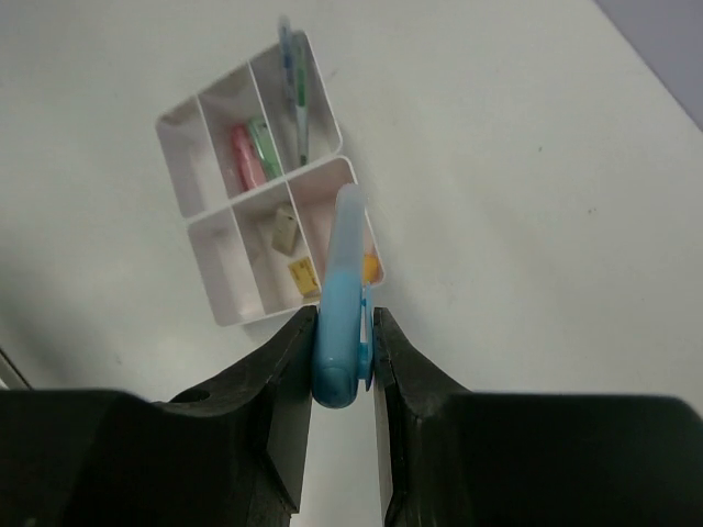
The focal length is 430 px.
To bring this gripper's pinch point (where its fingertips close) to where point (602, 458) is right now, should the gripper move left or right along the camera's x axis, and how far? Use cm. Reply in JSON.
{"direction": "right", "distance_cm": 2.4}

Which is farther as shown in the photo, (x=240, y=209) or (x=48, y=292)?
(x=48, y=292)

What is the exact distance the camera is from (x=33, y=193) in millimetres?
429

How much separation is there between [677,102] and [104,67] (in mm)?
590

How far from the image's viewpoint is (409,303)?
17.05 inches

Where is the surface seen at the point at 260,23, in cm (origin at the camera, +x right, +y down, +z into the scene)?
(-10.2, -24.2, 43.7)

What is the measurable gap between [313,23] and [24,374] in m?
0.457

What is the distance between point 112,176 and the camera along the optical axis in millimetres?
430

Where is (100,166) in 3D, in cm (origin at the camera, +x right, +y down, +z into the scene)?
(-26.3, -9.5, 43.0)

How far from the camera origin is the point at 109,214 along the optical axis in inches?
16.90

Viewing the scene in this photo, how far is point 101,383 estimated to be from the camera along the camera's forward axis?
425 millimetres

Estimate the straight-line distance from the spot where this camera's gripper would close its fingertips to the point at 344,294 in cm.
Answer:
1.2

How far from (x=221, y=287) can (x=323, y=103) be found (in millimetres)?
193

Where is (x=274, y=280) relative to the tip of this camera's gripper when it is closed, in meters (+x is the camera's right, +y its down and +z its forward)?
(-0.077, 0.000, 0.263)

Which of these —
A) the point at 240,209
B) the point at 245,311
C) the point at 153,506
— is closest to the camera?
the point at 153,506

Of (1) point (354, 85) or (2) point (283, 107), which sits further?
(1) point (354, 85)

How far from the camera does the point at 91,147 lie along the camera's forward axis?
0.431m

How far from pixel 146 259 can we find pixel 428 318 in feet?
0.947

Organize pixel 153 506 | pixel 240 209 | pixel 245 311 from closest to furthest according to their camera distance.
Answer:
1. pixel 153 506
2. pixel 240 209
3. pixel 245 311

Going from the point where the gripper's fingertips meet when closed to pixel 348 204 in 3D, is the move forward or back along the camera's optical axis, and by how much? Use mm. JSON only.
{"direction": "forward", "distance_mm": 48}

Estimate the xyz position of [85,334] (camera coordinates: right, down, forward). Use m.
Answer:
(-0.276, 0.074, 0.426)

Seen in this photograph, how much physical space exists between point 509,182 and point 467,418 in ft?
1.442

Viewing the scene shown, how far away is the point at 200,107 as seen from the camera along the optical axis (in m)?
0.343

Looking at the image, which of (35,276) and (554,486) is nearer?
(554,486)

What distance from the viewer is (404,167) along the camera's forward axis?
437 mm

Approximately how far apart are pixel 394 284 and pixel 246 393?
364 millimetres

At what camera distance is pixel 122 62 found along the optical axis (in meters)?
0.433
